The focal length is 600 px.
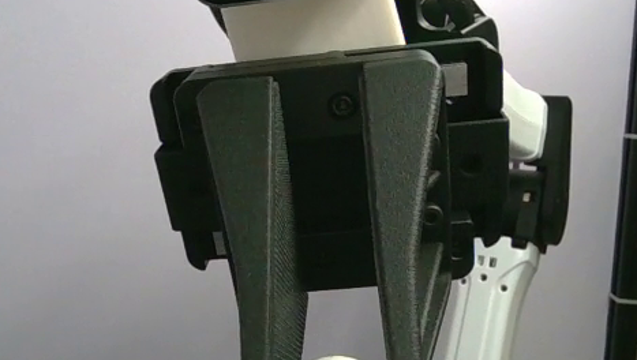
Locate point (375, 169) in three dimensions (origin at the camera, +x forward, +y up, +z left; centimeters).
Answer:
(13.4, 0.2, -1.3)

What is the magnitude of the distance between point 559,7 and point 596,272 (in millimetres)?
340

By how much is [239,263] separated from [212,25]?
2.212ft

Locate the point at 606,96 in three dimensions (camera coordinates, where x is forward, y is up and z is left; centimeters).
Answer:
(73.3, 10.5, -36.0)

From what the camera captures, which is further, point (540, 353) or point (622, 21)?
point (540, 353)

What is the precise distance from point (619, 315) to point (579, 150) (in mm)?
214

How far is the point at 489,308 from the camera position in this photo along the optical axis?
47.7cm

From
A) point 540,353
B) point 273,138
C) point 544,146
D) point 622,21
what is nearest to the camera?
point 273,138

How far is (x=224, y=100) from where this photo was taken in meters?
0.146

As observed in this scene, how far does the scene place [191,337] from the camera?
31.67 inches

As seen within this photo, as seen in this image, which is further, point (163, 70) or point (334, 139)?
point (163, 70)

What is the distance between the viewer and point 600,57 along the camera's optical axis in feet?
2.391

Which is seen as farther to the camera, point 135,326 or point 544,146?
point 135,326

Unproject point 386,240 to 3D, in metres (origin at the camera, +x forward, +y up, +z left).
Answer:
(0.128, -0.013, -0.015)

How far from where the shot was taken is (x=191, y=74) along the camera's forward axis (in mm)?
162

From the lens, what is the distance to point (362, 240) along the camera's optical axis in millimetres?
165

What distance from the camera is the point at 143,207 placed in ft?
2.604

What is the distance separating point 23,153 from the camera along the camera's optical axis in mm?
798

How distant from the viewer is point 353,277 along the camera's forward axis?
169 millimetres

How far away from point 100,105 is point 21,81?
0.363 feet

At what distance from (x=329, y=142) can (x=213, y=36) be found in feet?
2.108

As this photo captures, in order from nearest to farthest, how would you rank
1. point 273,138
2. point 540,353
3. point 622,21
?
1. point 273,138
2. point 622,21
3. point 540,353

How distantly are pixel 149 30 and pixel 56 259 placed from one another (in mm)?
333
